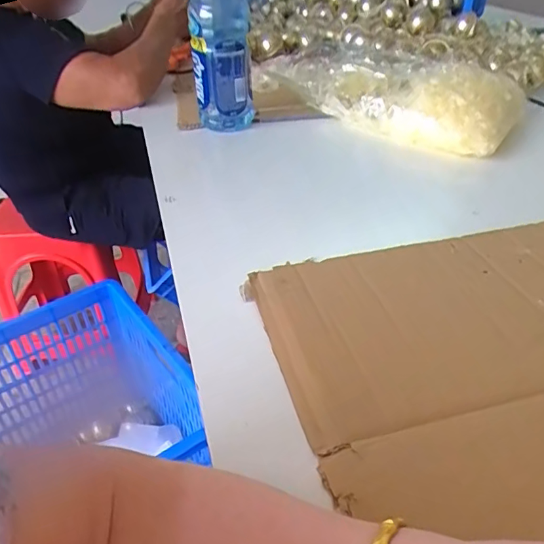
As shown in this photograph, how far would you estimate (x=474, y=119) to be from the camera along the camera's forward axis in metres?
0.648

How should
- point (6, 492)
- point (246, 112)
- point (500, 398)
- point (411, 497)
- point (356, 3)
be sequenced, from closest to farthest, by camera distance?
point (6, 492) → point (411, 497) → point (500, 398) → point (246, 112) → point (356, 3)

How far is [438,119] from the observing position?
0.656 metres

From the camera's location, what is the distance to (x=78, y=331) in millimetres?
1083

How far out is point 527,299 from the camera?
40.7cm

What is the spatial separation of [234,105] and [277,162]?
0.124 metres

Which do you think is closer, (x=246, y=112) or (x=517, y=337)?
(x=517, y=337)

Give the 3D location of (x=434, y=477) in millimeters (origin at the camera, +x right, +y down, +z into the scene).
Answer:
(97, 123, 289)

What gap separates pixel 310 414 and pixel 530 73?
81.1cm

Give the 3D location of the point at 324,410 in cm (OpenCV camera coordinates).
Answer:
(3.5, 9.3, 32.3)

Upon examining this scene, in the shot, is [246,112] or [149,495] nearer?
[149,495]

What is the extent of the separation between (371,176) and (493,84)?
21.3 centimetres

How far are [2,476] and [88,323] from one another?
0.938m

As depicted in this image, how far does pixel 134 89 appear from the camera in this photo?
0.819 metres

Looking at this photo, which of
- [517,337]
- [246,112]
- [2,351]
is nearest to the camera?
[517,337]

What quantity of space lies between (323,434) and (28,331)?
33.41 inches

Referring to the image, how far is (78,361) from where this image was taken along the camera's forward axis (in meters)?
1.139

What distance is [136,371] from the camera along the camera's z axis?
45.59 inches

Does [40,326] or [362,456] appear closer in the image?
[362,456]

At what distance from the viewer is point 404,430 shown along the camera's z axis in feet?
1.021

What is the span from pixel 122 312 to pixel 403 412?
34.06 inches

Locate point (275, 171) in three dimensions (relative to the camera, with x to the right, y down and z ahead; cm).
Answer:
(0.6, -17.1, 82.2)

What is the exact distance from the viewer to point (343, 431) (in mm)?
312
